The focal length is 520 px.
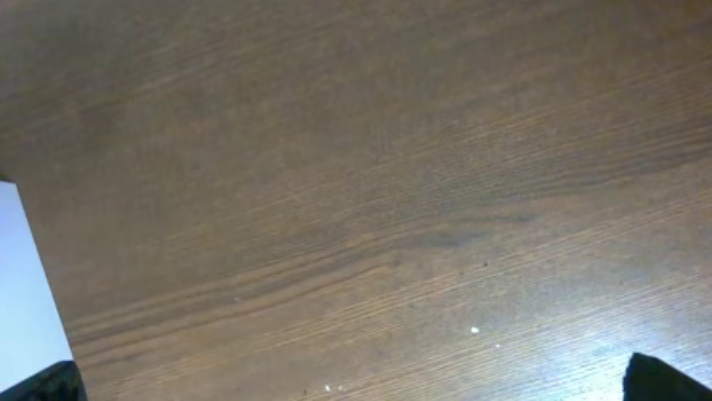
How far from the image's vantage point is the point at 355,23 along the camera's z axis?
1.233ft

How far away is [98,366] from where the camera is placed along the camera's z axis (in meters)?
0.36

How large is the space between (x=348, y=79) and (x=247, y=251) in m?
0.14

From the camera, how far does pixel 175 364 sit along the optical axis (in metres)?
0.36

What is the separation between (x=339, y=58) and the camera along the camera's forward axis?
14.71 inches

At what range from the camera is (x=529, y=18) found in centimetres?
37.6

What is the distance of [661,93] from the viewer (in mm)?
371

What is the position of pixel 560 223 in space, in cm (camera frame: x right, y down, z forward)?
(14.1, 1.6, 36.4)

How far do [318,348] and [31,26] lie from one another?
1.043 ft

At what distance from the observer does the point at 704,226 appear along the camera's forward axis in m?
0.36

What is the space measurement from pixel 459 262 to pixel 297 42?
0.19m

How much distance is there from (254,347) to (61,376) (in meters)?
0.28

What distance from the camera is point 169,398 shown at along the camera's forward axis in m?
0.35

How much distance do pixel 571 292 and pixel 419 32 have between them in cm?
21.0

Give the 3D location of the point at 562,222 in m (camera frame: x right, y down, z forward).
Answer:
(0.142, 0.015, 0.364)

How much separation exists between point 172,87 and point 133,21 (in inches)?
2.31

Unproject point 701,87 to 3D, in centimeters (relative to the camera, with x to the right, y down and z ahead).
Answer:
(24.2, -7.9, 37.2)

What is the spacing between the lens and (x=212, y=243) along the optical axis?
0.36 m
